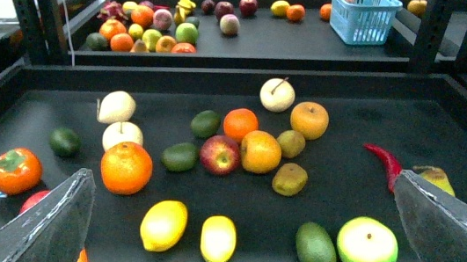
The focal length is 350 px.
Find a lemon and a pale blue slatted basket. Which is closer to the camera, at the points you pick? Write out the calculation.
Lemon: pixel (164, 221), depth ≈ 54.9 cm
Pale blue slatted basket: pixel (362, 23), depth ≈ 132.7 cm
Depths: 54.9 < 132.7
Closer to the camera: lemon
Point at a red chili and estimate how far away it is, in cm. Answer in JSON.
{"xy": [385, 157], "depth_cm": 72.8}
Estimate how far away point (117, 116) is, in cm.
84.1
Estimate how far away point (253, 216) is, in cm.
62.3
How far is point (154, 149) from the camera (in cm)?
79.3
